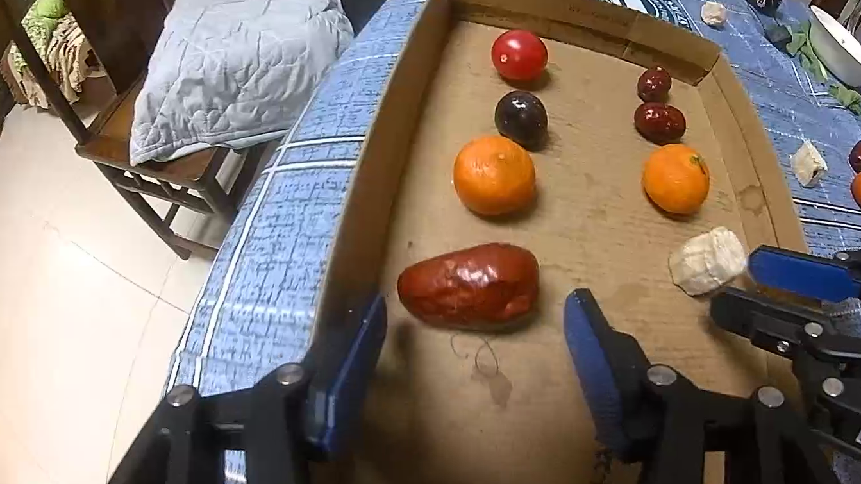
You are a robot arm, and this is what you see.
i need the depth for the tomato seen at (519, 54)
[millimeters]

195 mm

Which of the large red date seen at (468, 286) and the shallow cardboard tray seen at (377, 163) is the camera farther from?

The shallow cardboard tray

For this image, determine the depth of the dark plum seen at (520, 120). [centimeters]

17.4 cm

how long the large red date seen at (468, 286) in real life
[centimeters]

4.6 cm

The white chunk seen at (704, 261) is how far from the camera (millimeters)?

141 mm

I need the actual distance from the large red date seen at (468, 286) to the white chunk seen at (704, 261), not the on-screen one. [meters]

0.099 m

